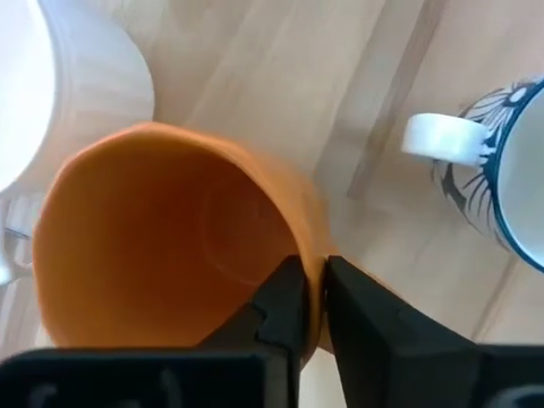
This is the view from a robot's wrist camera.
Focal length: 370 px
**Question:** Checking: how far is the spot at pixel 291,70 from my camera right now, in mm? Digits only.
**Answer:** 187

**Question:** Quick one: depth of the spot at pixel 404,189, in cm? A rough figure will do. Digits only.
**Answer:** 24

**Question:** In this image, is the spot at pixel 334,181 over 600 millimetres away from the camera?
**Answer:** No

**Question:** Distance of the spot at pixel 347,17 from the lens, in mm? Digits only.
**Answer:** 181

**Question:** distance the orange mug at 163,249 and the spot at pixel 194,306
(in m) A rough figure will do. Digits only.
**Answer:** 0.03

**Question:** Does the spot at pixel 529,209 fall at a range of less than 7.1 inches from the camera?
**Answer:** Yes

